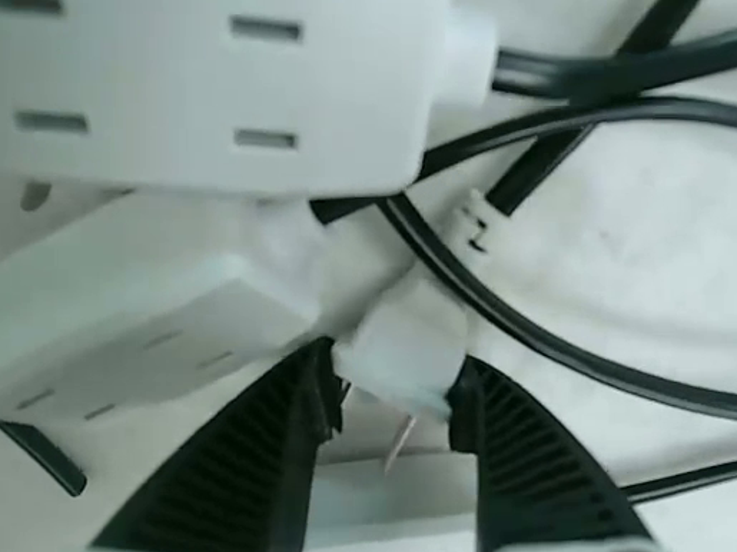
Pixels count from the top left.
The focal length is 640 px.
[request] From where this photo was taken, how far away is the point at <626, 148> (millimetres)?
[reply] 98 mm from the camera.
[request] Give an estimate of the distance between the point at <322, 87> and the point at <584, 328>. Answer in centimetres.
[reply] Looks like 7.0 cm.
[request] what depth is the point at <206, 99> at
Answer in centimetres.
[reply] Around 6.9 cm.
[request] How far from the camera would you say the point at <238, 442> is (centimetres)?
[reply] The camera is 9.8 cm from the point at <238, 442>.
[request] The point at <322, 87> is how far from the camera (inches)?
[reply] Looks like 2.7 in.
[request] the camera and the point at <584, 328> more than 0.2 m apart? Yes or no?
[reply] No
